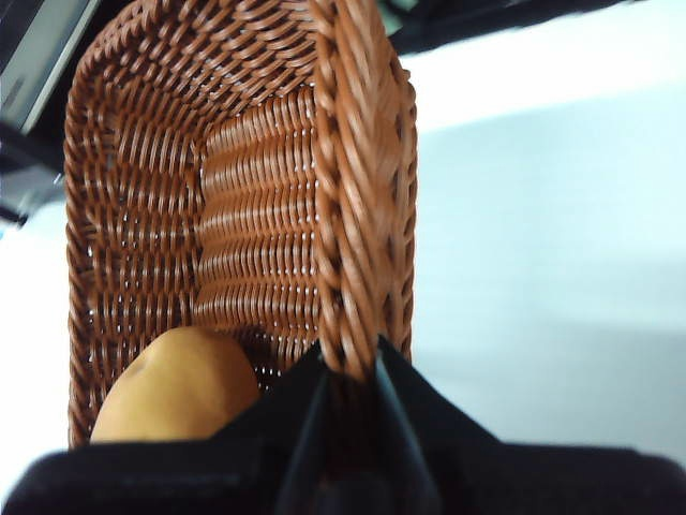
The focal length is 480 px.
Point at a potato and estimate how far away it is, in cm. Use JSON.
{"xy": [177, 386], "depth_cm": 17.9}
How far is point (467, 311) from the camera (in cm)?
31.0
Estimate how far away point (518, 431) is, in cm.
26.7
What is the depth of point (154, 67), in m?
0.221
